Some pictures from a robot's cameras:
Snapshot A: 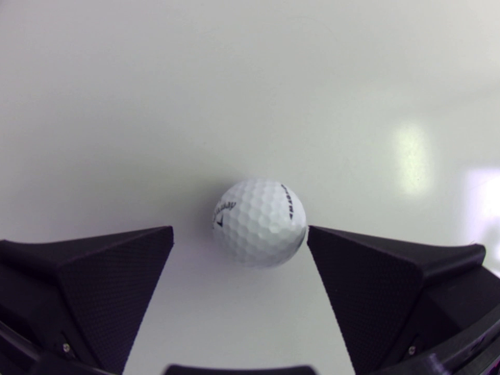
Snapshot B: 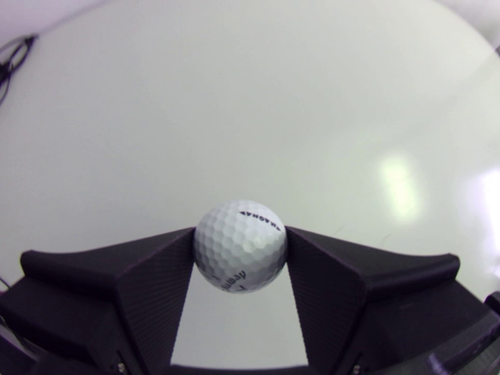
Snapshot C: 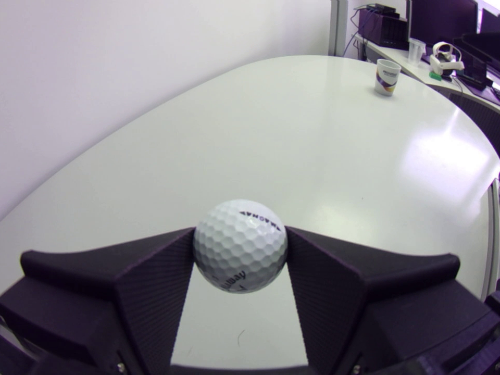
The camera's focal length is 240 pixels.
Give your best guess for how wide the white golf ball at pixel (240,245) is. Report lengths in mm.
49 mm.
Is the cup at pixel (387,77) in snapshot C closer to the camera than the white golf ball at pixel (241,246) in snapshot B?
No.
